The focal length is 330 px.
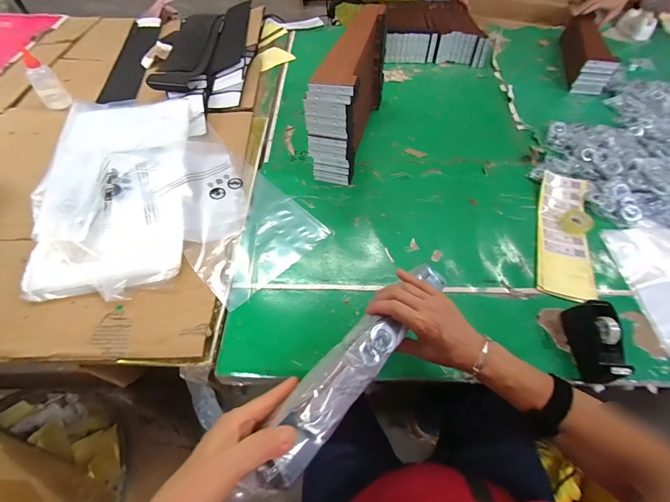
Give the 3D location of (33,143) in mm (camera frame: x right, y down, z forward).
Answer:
(-688, -245, 744)

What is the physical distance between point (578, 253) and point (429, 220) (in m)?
0.276

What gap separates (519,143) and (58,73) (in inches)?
47.36

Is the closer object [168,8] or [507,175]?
[507,175]

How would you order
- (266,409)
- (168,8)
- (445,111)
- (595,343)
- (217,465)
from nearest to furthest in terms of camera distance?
(217,465)
(266,409)
(595,343)
(445,111)
(168,8)

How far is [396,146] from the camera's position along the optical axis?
784 millimetres

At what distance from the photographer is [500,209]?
26.09 inches

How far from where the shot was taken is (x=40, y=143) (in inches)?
29.32

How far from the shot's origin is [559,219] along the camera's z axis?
642 millimetres

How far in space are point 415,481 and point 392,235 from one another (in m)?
0.397

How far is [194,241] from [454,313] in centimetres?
47.9

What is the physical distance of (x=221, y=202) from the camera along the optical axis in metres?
0.687

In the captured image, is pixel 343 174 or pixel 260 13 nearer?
pixel 343 174

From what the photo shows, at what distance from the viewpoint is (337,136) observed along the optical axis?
0.619 m

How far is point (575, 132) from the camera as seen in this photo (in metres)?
0.741

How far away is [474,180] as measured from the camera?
2.268ft

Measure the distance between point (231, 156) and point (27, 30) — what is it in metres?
0.923

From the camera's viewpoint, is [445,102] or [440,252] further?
[445,102]

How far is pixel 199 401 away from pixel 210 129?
0.755 meters

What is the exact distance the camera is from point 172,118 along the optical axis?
2.545ft

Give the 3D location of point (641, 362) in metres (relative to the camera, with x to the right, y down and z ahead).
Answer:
(0.470, 0.172, 0.499)

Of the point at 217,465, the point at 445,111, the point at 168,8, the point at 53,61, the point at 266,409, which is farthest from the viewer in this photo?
the point at 168,8

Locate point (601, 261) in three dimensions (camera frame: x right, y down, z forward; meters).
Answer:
(0.493, 0.020, 0.603)
